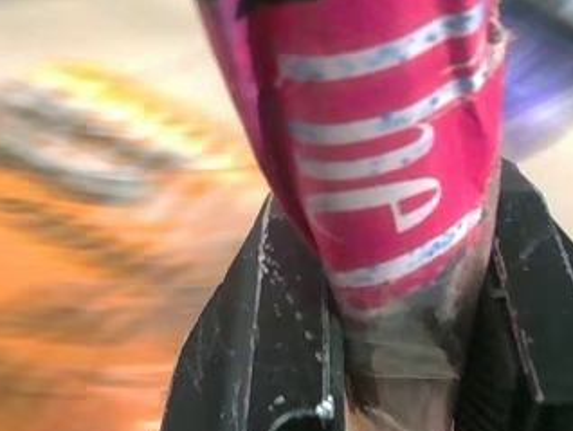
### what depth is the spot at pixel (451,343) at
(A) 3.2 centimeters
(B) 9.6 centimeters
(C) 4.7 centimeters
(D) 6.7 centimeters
D

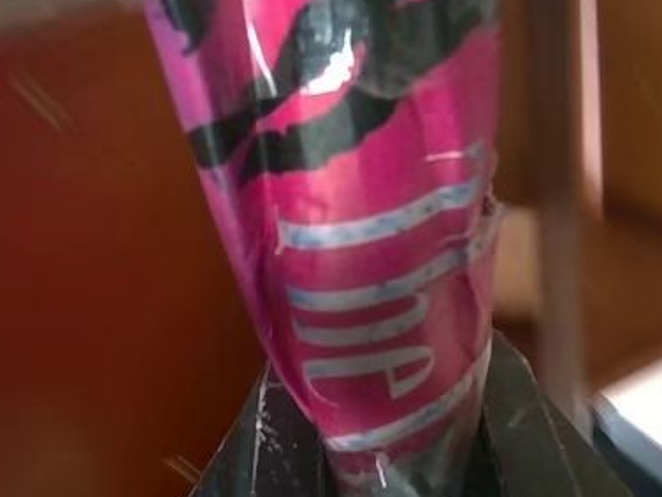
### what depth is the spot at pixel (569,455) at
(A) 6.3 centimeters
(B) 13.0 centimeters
A

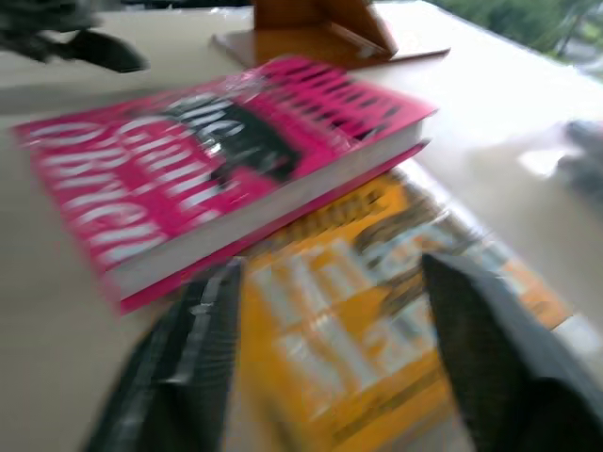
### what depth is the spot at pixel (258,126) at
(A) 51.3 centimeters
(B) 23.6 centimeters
B

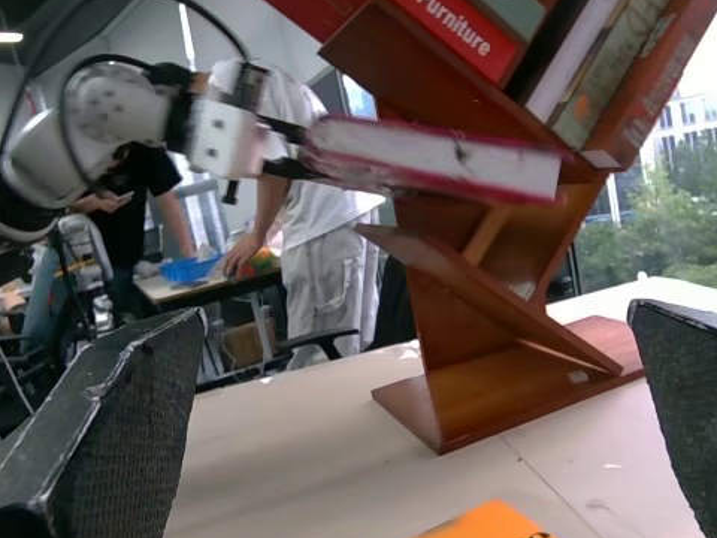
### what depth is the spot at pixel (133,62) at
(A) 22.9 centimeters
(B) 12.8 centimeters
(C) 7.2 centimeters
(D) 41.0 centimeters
D

